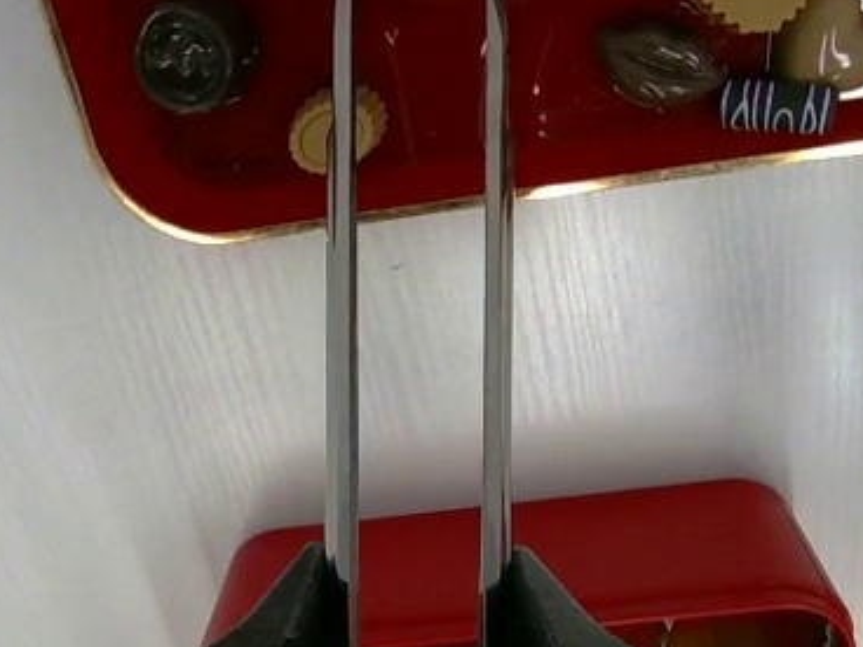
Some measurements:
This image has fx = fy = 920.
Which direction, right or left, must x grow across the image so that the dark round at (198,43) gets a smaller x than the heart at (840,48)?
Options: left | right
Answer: right
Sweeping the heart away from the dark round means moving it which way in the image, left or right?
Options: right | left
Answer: right
